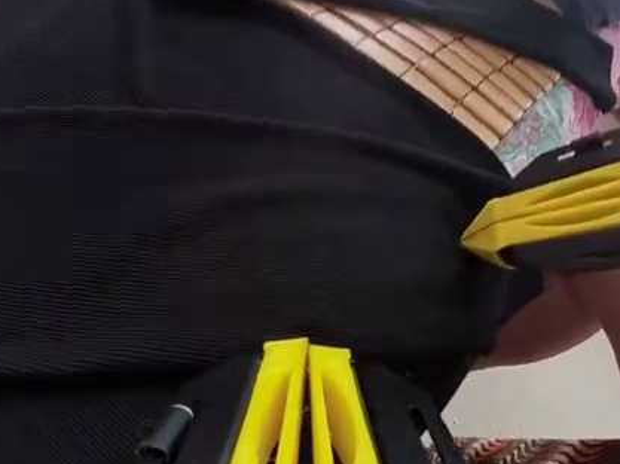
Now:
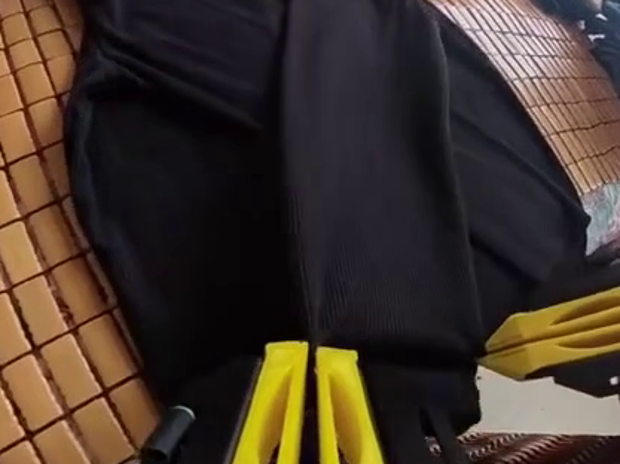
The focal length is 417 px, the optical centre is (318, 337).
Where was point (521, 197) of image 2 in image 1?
[384, 211]
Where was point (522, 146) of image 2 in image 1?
[369, 112]
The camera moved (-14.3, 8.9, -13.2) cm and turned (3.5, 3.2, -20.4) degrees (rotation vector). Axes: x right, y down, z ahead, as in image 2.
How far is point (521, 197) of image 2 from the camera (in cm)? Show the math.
Match in image 1: (384, 211)
Lens distortion: too large to triangulate
Depth by eye ≈ 33.6 cm
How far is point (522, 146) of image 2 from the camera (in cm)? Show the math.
Match in image 1: (369, 112)
Lens distortion: too large to triangulate
Depth by eye ≈ 35.3 cm
